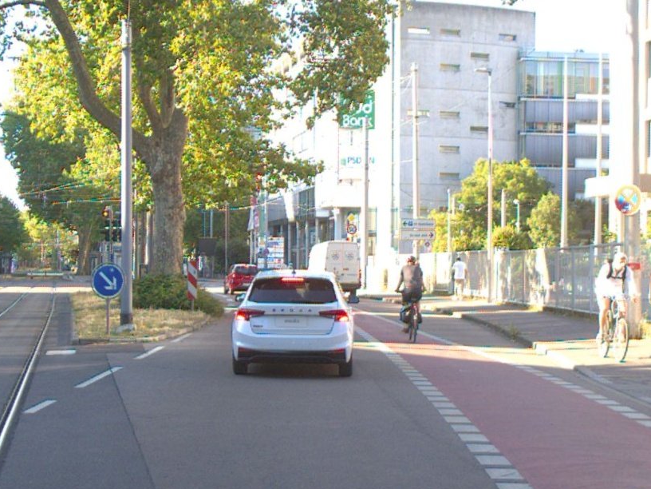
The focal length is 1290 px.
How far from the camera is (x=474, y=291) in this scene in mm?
57057

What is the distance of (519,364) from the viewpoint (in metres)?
21.4

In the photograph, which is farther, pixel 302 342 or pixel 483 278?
pixel 483 278

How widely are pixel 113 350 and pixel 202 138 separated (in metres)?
24.2

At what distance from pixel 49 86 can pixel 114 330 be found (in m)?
31.0

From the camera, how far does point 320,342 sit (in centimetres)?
1738

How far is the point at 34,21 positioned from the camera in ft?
142

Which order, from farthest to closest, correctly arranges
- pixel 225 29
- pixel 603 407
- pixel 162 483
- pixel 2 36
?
pixel 2 36, pixel 225 29, pixel 603 407, pixel 162 483

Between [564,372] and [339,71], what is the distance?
13926 millimetres

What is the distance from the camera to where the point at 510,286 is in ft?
159

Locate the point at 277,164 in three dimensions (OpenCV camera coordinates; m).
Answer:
(-1.83, -2.83, 48.39)

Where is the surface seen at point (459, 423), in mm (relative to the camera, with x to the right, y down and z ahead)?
(1350, 1712, 13075)

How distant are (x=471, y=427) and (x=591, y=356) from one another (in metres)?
10.3

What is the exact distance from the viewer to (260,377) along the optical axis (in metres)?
17.7

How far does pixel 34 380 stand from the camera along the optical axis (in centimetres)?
1689

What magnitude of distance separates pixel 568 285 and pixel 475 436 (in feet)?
91.8

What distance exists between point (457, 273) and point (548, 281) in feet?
43.7

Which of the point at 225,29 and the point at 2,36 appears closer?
the point at 225,29

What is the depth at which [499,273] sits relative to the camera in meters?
50.7

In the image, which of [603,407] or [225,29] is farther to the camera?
[225,29]

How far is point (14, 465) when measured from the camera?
384 inches

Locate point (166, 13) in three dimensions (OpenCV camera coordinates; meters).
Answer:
(-3.81, -5.24, 30.66)

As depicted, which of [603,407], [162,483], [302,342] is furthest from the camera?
[302,342]
